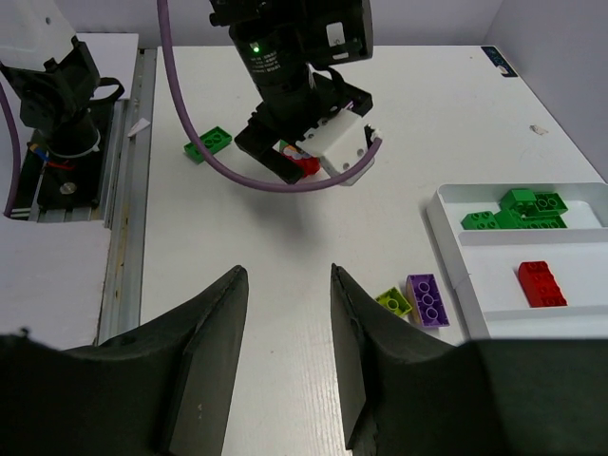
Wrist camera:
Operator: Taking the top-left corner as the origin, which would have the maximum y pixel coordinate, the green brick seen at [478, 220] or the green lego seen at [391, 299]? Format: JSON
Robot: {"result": "the green lego"}
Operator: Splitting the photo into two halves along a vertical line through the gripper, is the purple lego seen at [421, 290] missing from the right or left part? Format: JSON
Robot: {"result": "left"}
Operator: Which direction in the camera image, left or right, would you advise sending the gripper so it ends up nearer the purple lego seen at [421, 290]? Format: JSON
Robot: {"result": "right"}
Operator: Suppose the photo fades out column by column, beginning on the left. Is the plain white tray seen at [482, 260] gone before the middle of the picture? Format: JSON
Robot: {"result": "no"}
